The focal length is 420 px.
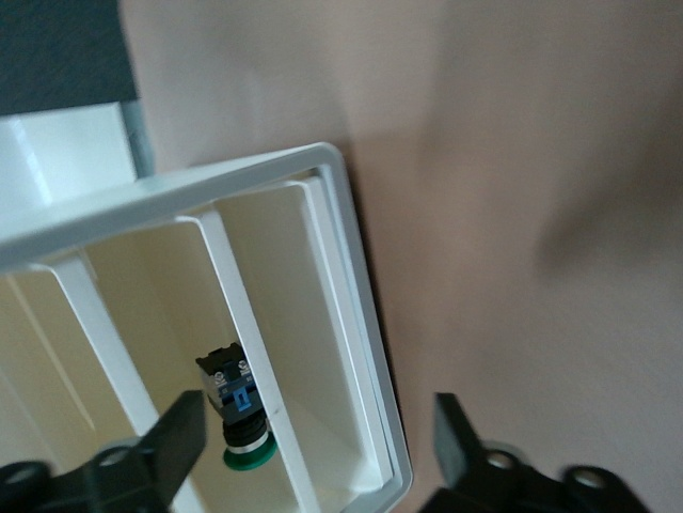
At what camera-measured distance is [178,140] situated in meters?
0.510

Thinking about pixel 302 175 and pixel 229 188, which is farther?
pixel 302 175

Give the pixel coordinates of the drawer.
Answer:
(321, 353)

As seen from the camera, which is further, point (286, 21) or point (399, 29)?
point (286, 21)

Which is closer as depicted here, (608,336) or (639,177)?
(639,177)

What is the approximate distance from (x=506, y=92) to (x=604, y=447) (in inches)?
6.26

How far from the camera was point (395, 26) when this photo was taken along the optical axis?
0.195m

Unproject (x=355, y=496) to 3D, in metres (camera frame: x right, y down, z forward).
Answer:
(0.009, 0.187, 0.327)

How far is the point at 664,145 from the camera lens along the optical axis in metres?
0.129

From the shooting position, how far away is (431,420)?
0.285 meters

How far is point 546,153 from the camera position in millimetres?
159

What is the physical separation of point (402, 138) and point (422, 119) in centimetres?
1.7

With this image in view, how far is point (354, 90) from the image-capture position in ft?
0.763

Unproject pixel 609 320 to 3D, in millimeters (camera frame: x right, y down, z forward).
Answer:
(104, 23, 161)

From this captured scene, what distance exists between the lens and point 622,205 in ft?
0.473

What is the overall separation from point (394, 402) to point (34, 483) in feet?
0.783

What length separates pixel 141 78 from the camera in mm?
542

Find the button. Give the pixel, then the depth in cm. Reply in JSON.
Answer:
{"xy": [238, 413], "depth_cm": 26.1}

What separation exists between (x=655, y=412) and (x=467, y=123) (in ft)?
0.454
